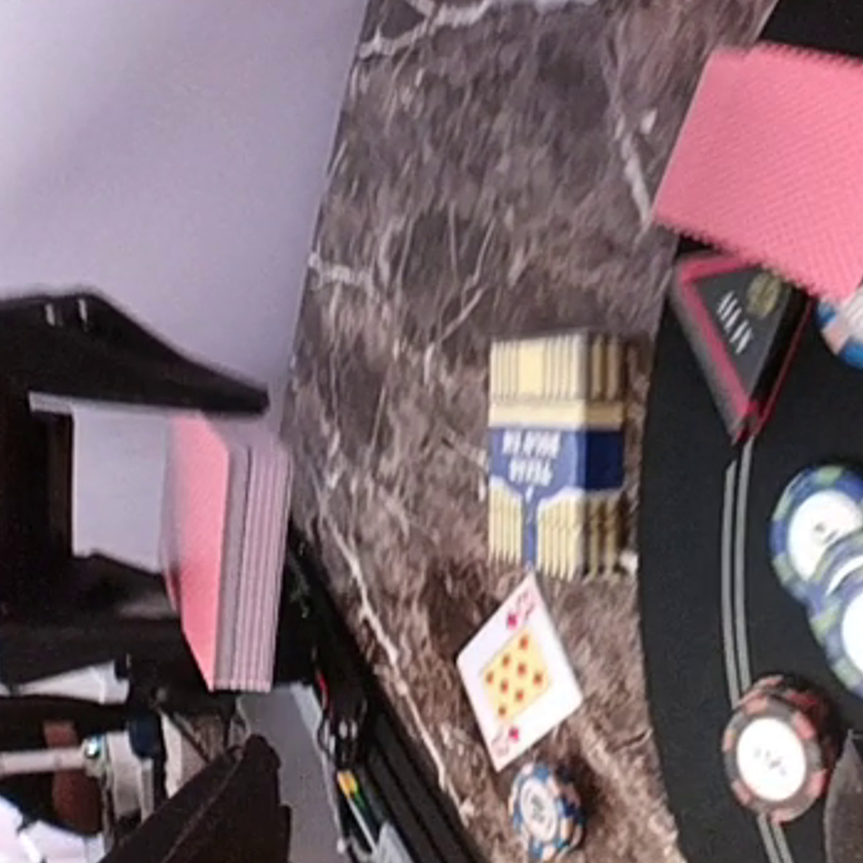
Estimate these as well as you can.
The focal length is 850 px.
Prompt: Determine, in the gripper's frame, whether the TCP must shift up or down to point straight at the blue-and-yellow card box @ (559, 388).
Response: down

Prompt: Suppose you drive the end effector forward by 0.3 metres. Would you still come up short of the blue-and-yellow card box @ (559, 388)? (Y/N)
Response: N

